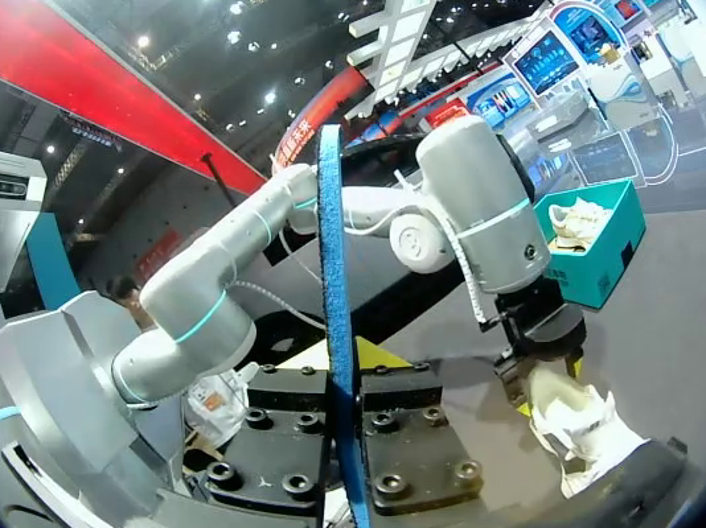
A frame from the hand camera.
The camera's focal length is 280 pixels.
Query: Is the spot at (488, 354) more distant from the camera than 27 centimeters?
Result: Yes.
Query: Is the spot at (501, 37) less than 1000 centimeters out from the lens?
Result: Yes.
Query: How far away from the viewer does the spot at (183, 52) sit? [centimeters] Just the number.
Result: 341
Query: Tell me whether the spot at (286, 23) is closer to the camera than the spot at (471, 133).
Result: No.
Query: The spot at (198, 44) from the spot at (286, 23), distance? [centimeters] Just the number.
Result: 187
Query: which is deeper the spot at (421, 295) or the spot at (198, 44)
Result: spot at (198, 44)
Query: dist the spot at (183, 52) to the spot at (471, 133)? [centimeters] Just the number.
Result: 597
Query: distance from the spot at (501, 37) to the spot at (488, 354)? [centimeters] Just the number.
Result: 961
